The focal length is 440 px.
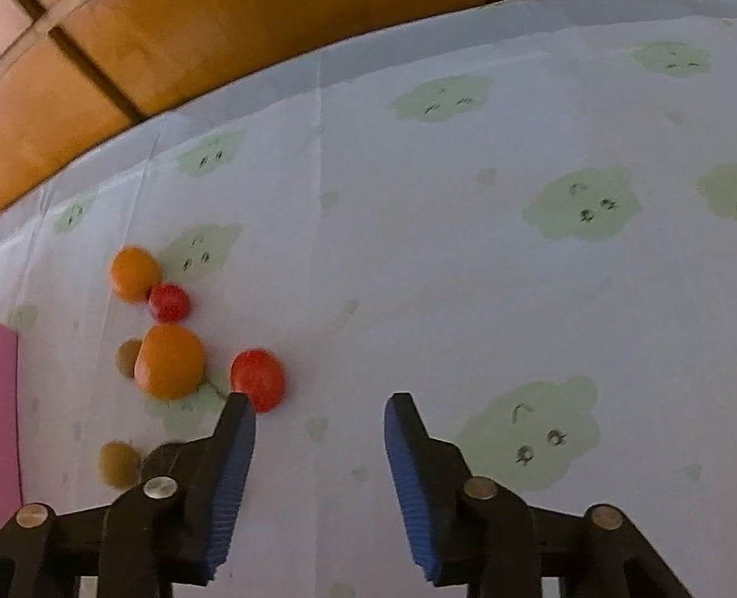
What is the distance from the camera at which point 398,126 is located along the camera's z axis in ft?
0.849

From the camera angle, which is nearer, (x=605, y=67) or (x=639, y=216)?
(x=639, y=216)

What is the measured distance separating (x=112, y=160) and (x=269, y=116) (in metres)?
0.185

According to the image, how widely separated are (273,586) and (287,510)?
0.125 feet

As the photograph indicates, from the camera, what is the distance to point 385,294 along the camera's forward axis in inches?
8.36

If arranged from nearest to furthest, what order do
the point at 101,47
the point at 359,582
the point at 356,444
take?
the point at 359,582 → the point at 356,444 → the point at 101,47

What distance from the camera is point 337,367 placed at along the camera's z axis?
20.3cm

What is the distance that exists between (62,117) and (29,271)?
0.593 feet

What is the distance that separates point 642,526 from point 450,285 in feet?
0.460

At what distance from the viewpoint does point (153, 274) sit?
0.253 meters

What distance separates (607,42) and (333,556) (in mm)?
355

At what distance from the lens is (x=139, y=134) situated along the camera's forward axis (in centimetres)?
36.6

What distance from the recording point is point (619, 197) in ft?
0.637

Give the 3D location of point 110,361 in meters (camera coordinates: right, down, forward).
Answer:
(-0.167, 0.042, 0.248)

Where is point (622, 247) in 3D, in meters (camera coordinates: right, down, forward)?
(0.123, -0.024, 0.184)

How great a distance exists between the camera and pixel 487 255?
0.671 feet

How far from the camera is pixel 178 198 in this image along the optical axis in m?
0.297

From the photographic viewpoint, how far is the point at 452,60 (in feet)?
0.892

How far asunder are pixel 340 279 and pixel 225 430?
0.138 metres

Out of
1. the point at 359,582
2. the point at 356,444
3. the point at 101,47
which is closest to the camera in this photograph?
the point at 359,582

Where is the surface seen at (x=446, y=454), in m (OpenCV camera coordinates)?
(0.017, 0.033, 0.088)

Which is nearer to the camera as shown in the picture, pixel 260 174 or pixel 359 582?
pixel 359 582

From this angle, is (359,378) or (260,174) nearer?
(359,378)
